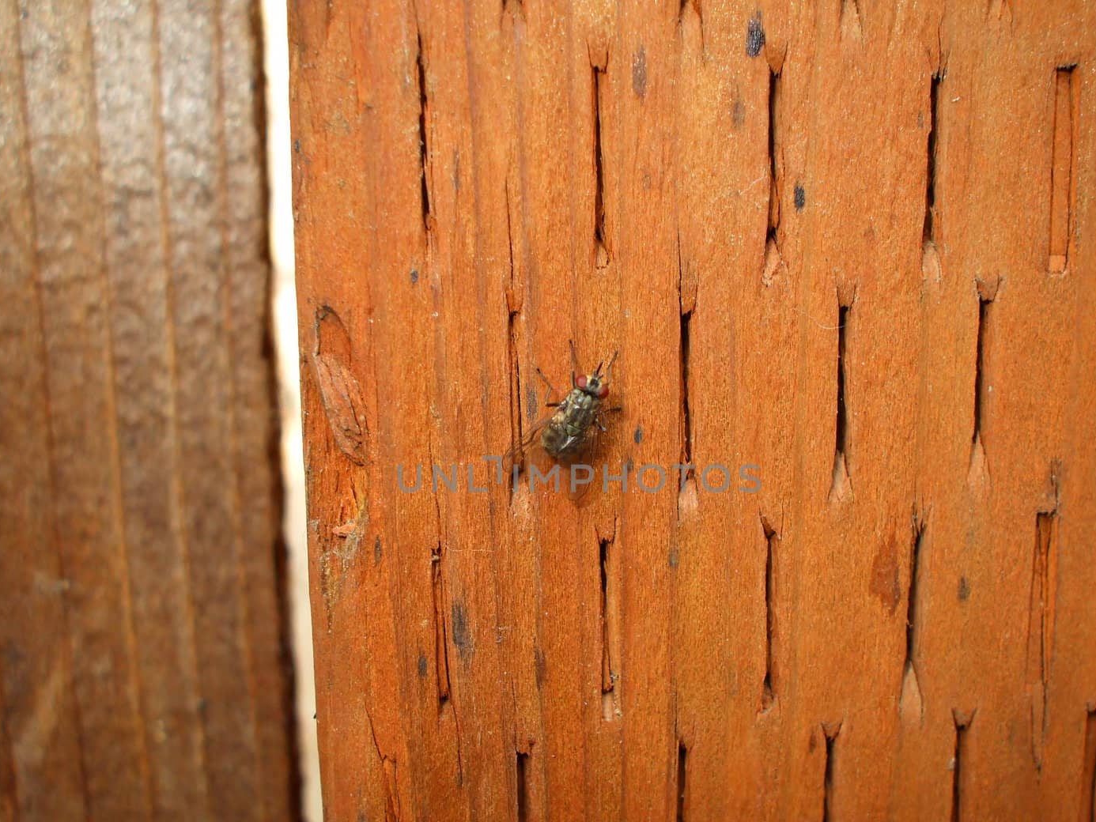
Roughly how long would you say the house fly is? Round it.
Best guess, 1 cm.

